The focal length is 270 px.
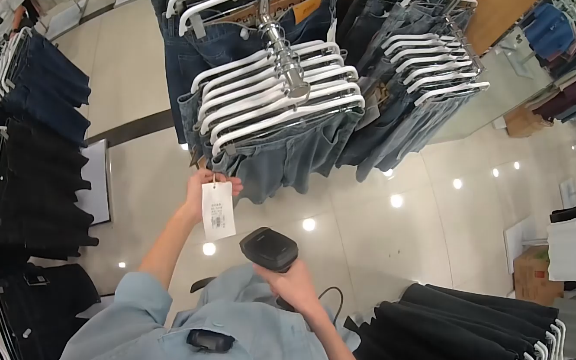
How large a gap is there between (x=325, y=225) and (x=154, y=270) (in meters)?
1.318

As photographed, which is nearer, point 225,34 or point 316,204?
point 225,34

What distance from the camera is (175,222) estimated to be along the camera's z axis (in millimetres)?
480

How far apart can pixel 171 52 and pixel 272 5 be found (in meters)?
0.258

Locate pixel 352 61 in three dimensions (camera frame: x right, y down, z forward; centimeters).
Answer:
(20.4, -37.6, 76.8)

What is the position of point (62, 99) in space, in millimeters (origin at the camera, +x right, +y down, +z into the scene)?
(-1051, -423, 889)

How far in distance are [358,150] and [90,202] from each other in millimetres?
1644

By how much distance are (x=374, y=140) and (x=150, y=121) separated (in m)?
1.688

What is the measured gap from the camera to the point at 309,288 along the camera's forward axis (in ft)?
1.381

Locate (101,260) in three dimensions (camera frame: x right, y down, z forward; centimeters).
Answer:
(-117.6, 47.9, 132.9)

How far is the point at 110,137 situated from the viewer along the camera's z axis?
63.65 inches

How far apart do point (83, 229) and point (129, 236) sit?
425 mm

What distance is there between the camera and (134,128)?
69.37 inches

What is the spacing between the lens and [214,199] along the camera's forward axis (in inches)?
23.24

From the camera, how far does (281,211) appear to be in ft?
5.321

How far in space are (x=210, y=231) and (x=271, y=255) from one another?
0.212 meters

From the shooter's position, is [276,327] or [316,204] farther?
[316,204]

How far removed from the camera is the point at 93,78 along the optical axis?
1.602 metres

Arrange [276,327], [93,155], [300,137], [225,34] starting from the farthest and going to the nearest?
[93,155]
[300,137]
[225,34]
[276,327]

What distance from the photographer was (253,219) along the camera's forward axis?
1541mm

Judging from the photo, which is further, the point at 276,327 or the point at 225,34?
the point at 225,34

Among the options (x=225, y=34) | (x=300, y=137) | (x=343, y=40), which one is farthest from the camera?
(x=343, y=40)

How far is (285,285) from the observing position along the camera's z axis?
414mm
